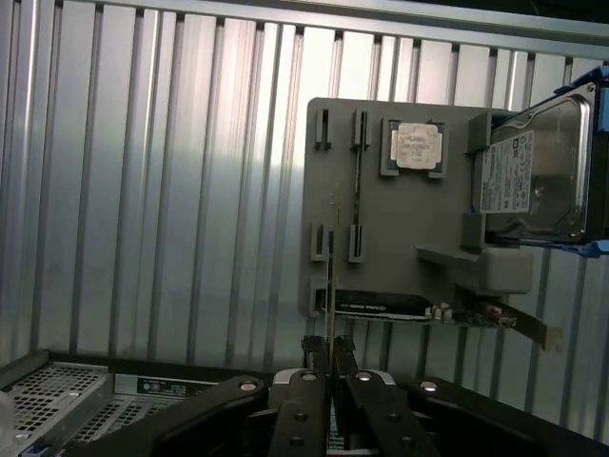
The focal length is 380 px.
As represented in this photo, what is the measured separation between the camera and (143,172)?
0.373 meters

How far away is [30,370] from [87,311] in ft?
0.219

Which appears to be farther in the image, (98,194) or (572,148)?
(98,194)

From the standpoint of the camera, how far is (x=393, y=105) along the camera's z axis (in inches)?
14.60

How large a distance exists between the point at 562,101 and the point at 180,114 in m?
0.324

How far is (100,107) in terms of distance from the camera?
0.370m

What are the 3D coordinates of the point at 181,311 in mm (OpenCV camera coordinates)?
(-123, 79, 375)

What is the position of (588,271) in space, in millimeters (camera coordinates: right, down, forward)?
(302, 41, 392)

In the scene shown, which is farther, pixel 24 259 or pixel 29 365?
pixel 24 259

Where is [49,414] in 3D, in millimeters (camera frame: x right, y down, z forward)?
(-195, 139, 284)

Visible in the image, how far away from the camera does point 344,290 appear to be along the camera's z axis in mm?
337

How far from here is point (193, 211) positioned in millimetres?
374

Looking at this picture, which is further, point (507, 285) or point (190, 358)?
point (190, 358)

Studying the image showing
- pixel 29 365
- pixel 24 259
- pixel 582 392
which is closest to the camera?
pixel 29 365

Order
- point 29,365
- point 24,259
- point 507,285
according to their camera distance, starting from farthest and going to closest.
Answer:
point 24,259
point 29,365
point 507,285

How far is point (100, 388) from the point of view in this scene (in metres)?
0.333

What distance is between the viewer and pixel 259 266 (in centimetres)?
37.7

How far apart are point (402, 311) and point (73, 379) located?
30.2 cm

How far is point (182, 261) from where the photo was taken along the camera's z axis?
1.230 ft

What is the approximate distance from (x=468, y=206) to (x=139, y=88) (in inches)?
13.77

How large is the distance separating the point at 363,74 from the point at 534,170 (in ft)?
0.619

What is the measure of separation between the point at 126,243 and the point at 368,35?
32.2 cm

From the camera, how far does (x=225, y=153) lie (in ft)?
1.228
